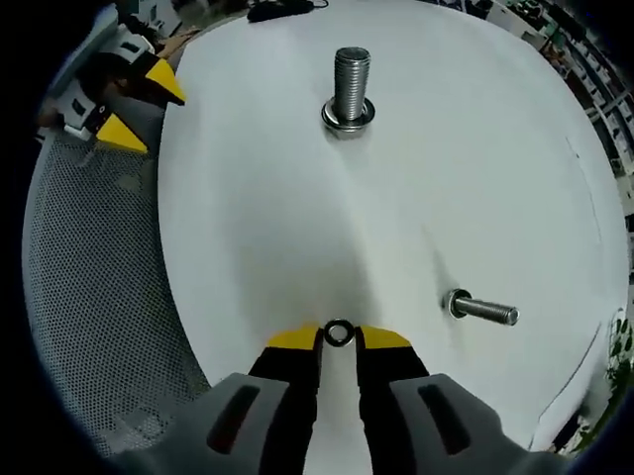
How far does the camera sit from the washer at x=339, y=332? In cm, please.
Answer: Around 12.4 centimeters.
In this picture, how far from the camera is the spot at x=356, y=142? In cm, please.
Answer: Around 14.4 centimeters.
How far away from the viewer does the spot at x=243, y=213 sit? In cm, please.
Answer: Around 13.8 centimeters.
